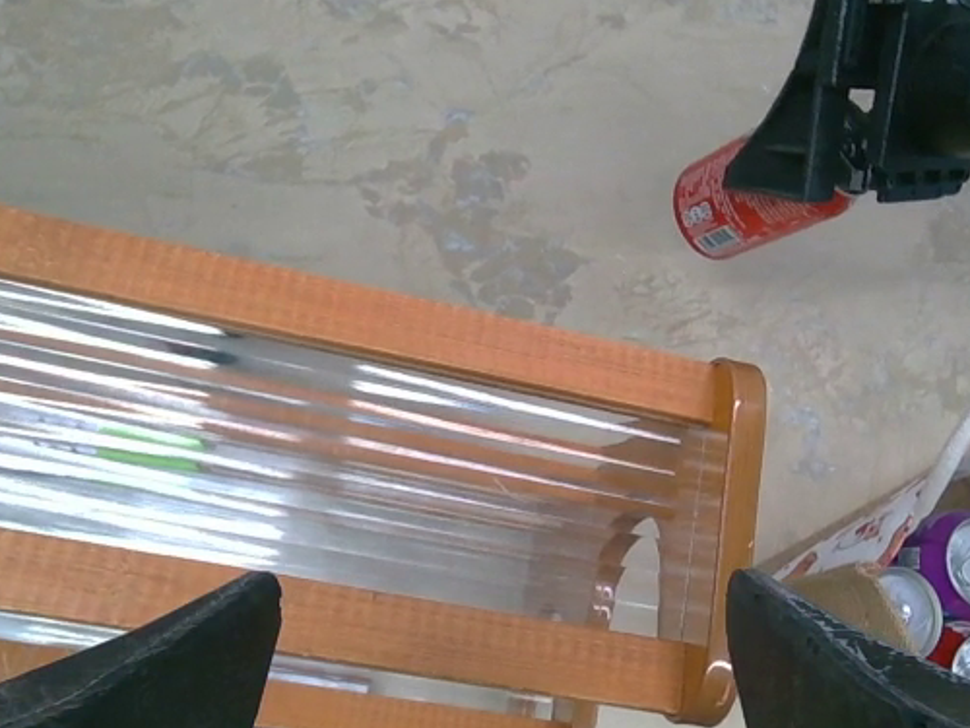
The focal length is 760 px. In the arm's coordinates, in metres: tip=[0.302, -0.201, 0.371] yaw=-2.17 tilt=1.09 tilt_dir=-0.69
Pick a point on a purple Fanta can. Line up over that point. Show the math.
Purple Fanta can: pixel (967, 552)
Where the gripper would land: (472, 605)
Gap right in the image: about 0.305 m
Gap up in the image: about 0.044 m
Image right, in the arm's axes = (cos(yaw), sin(yaw)) = (cos(-2.17), sin(-2.17)) = (-0.564, -0.826)
Image up, in the arm's axes = (-sin(yaw), cos(yaw)) = (0.826, -0.564)
Move = gap right * image right + gap up * image up = 0.305 * (-0.564, -0.826) + 0.044 * (0.826, -0.564) = (-0.136, -0.277) m
New position = tip + move = (0.302, -0.201) + (-0.136, -0.277) = (0.166, -0.478) m
Length of the move = sqrt((-0.136)^2 + (-0.277)^2) = 0.309 m
Lined up already (within 0.02 m)? 0.309 >= 0.02, so no
